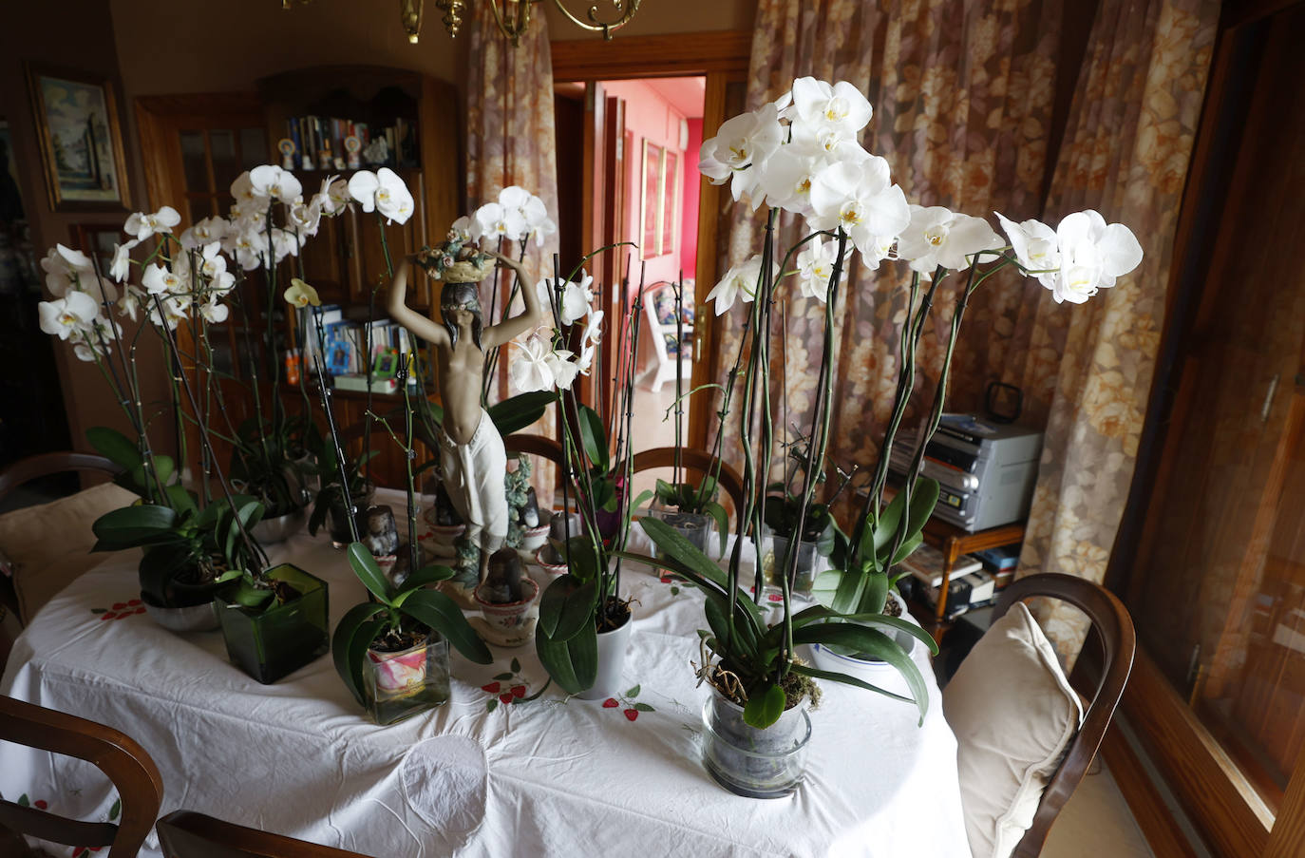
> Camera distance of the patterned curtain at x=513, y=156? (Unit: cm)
254.1 cm
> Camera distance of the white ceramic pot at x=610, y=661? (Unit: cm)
110.4 cm
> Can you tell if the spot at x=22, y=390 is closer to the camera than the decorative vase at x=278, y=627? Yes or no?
No
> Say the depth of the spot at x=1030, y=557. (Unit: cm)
208.1 cm
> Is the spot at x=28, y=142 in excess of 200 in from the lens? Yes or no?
No
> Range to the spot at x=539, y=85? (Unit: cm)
249.9 cm
